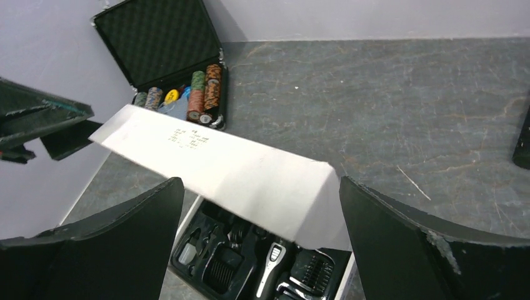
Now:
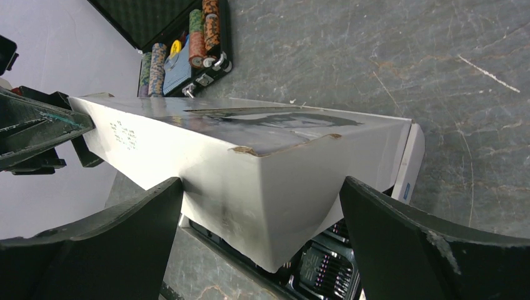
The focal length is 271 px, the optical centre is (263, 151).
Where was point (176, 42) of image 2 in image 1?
[173, 91]
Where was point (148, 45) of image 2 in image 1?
[144, 85]
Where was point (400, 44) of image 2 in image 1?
[361, 148]
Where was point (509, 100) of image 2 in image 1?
[424, 204]
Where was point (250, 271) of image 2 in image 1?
out of view
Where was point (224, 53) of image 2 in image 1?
[221, 116]
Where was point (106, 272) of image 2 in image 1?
on the gripper
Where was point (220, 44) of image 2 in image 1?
[218, 106]
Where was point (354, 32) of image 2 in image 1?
[329, 129]
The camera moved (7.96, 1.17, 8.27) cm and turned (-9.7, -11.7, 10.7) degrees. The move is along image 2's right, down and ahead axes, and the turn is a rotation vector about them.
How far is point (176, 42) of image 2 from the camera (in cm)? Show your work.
Match in image 1: (173, 91)
Lens distortion: small
Without the rotation = (173, 91) rotated by (9.7, 11.7, -10.7) degrees = (215, 58)
Disparity in x = 215 − 176 = 39 px
Pixels from centre = 215 − 263 = -48 px
Depth = (focal length × move right − pixels from centre × move ahead) ÷ disparity = (271 × 7.96 − (-48) × 8.27) ÷ 39 = (2157.16 − (-396.96)) ÷ 39 = 2554.12 ÷ 39 = 65.5 cm
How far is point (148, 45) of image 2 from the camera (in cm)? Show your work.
Match in image 1: (144, 85)
Lens distortion: small
Without the rotation = (144, 85) rotated by (9.7, 11.7, -10.7) degrees = (187, 59)
Disparity in x = 187 − 148 = 39 px
Pixels from centre = 187 − 263 = -76 px
Depth = (focal length × move right − pixels from centre × move ahead) ÷ disparity = (271 × 7.96 − (-76) × 8.27) ÷ 39 = (2157.16 − (-628.52)) ÷ 39 = 2785.68 ÷ 39 = 71.4 cm
